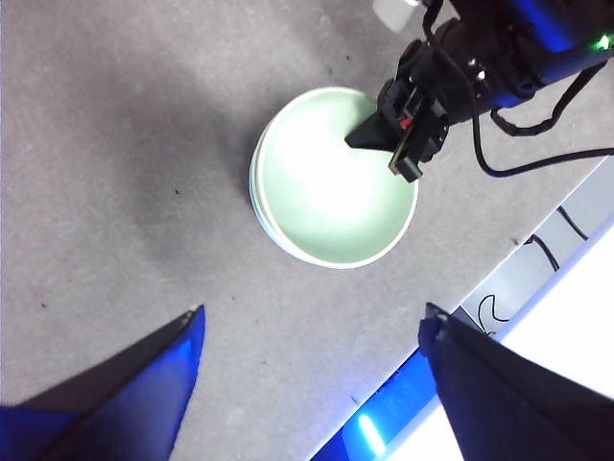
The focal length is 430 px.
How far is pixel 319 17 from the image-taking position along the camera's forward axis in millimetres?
450

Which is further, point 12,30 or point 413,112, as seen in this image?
point 12,30

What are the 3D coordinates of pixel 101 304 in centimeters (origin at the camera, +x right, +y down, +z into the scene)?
(-18.3, 6.4, 37.7)

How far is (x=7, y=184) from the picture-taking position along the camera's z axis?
384mm

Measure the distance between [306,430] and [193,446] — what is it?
96mm

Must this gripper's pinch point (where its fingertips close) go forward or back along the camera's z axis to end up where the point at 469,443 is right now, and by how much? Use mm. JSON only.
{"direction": "back", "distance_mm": 33}

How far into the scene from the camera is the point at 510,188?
17.62 inches

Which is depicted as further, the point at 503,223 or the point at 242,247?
the point at 503,223

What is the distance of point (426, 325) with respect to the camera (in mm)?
122

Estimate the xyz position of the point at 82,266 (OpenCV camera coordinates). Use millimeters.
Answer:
(-201, 31, 380)

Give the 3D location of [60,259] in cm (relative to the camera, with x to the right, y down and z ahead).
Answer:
(-21.9, 2.5, 37.9)

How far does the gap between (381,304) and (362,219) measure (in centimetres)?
8.6

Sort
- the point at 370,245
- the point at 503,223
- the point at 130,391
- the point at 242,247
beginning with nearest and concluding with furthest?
the point at 130,391 → the point at 370,245 → the point at 242,247 → the point at 503,223

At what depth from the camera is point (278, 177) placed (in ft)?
1.284

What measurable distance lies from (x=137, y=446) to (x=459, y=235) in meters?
0.389

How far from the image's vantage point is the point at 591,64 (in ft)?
0.808

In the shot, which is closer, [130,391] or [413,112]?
[130,391]

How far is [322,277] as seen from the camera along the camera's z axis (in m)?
0.407

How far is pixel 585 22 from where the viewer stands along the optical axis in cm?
22.6

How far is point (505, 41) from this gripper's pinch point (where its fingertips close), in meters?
0.226

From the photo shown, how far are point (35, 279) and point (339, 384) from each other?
0.914 feet

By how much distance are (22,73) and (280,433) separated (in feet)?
1.315

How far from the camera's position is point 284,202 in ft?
1.267

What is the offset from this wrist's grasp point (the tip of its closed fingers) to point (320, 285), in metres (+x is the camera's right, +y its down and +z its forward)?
(0.006, 0.024, 0.273)

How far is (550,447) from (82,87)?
452mm

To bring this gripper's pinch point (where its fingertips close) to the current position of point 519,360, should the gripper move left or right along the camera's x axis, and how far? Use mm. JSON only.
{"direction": "right", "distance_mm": 44}

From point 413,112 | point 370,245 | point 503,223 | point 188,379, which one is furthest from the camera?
point 503,223
